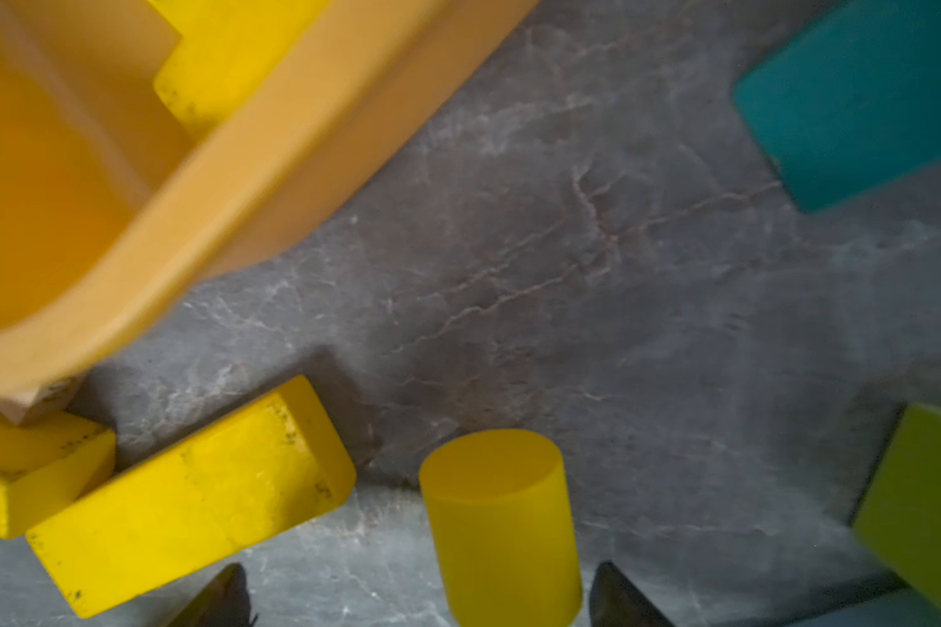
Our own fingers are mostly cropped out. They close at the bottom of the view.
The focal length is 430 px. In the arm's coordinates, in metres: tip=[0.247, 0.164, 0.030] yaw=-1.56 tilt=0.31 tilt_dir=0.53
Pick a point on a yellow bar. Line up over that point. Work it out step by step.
Yellow bar: at (192, 499)
Spot straight below the gripper: (428, 536)
Error right in the image ≈ -0.057 m
Error up in the image ≈ 0.014 m
Image right, in the arm's axes = (cos(yaw), sin(yaw)) = (cos(-1.56), sin(-1.56)) = (0.011, -1.000)
Image up, in the arm's axes = (-sin(yaw), cos(yaw)) = (1.000, 0.011)
Move = error right × image right + error up × image up = -0.057 × (0.011, -1.000) + 0.014 × (1.000, 0.011) = (0.013, 0.057) m
Goal = tip + move = (0.247, 0.164) + (0.013, 0.057) = (0.260, 0.221) m
Distance to move = √(0.013² + 0.057²) = 0.058 m
Lined up before the move (within 0.02 m)? 0.058 ≥ 0.02, so no
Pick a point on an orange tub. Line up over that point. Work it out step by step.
Orange tub: at (65, 308)
Spot straight below the gripper: (428, 536)
Error right in the image ≈ -0.025 m
Error up in the image ≈ 0.064 m
Image right, in the arm's axes = (cos(yaw), sin(yaw)) = (cos(-1.56), sin(-1.56)) = (0.011, -1.000)
Image up, in the arm's axes = (-sin(yaw), cos(yaw)) = (1.000, 0.011)
Move = error right × image right + error up × image up = -0.025 × (0.011, -1.000) + 0.064 × (1.000, 0.011) = (0.064, 0.026) m
Goal = tip + move = (0.247, 0.164) + (0.064, 0.026) = (0.311, 0.190) m
Distance to move = √(0.064² + 0.026²) = 0.069 m
Lined up before the move (within 0.02 m)? 0.069 ≥ 0.02, so no
